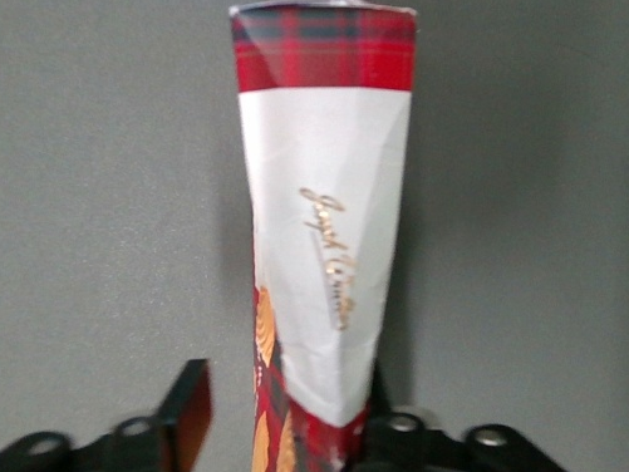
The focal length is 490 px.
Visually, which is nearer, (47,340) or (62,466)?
(62,466)

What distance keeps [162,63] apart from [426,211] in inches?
5.11

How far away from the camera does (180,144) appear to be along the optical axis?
0.676 ft

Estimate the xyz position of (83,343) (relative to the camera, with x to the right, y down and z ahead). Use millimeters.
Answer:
(-104, 48, 220)

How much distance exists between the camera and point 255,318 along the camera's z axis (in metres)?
0.22

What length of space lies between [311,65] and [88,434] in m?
0.21

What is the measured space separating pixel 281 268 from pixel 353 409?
3.6 centimetres

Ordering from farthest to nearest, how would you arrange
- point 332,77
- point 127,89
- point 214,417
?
point 214,417
point 127,89
point 332,77

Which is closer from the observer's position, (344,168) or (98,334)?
(344,168)

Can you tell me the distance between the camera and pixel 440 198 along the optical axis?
0.717 ft

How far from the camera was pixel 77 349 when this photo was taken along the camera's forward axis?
220mm

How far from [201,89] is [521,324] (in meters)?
0.18

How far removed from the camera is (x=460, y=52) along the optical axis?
207 millimetres

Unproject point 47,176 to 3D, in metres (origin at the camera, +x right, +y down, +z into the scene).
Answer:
(-0.113, -0.025, 0.204)

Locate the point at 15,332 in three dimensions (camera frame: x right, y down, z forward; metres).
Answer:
(-0.133, 0.043, 0.217)

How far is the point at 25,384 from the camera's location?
22.2cm

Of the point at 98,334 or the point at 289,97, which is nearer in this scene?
the point at 289,97

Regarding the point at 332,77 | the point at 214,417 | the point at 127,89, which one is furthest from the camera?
the point at 214,417

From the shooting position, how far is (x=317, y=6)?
98mm

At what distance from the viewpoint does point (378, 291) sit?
111 mm

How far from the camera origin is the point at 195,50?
199 mm

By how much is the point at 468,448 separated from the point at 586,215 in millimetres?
161

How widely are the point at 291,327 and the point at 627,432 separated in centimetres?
23.0
